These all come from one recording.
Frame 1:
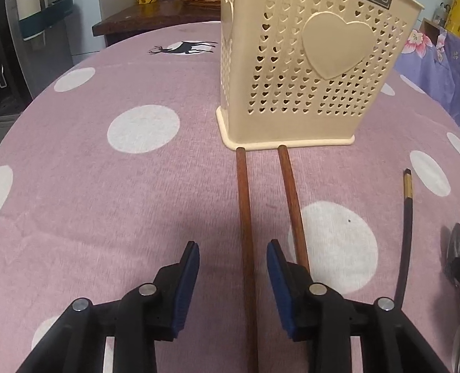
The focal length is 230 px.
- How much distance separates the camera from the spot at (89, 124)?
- ~20.0 centimetres
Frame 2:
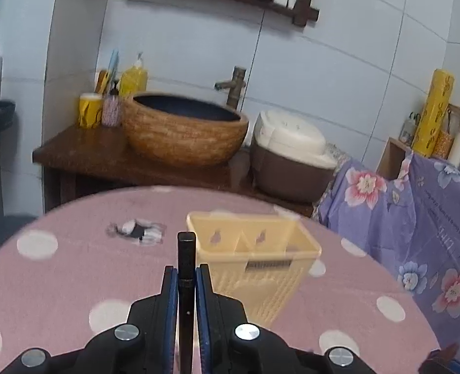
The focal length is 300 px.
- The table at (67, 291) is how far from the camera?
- ~35.2 centimetres
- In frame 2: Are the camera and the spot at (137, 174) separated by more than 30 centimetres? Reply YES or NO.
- YES
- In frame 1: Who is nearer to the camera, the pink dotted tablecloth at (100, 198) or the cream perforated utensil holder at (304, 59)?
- the cream perforated utensil holder
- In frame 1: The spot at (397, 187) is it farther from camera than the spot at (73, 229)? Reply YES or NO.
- YES
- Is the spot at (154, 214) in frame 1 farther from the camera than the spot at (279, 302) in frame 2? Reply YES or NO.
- NO
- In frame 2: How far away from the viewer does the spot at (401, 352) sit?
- ~39.5 centimetres
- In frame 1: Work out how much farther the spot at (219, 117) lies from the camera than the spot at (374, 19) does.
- ~10.6 centimetres
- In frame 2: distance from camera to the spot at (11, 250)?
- ~37.2 centimetres
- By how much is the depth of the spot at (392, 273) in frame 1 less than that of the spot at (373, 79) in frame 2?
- 100.2 centimetres
